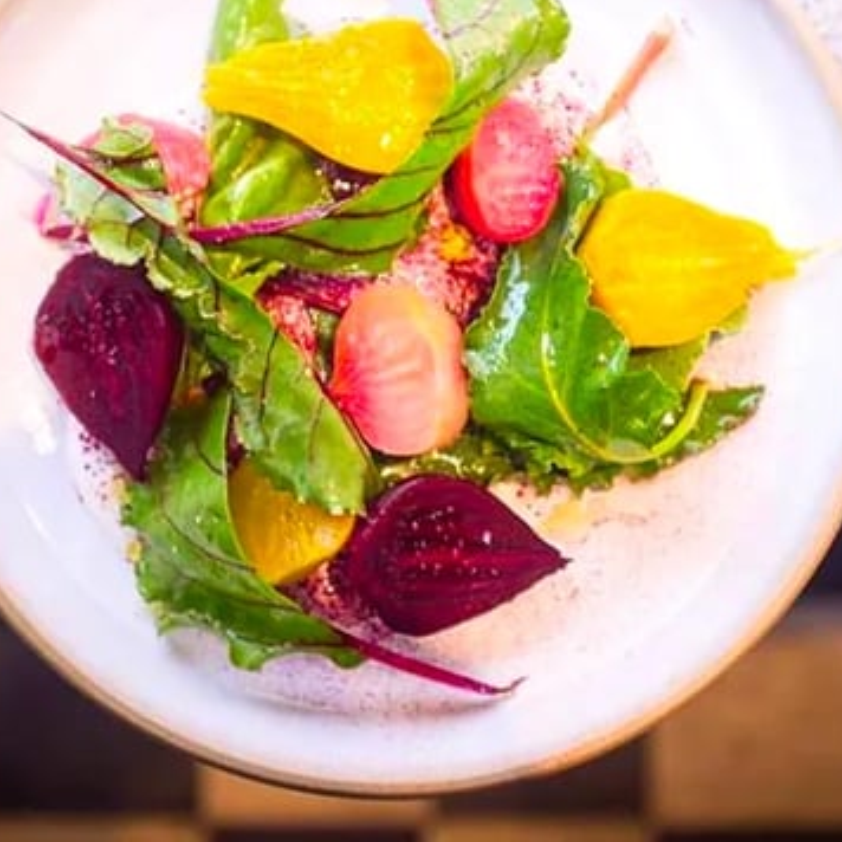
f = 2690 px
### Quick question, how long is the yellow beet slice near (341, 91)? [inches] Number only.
2.1

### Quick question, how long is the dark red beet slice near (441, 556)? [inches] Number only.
1.9

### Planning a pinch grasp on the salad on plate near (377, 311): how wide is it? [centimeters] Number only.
16.5

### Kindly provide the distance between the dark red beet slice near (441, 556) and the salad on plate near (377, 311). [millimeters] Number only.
57

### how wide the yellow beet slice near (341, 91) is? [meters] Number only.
0.030

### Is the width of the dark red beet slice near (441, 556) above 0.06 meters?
no

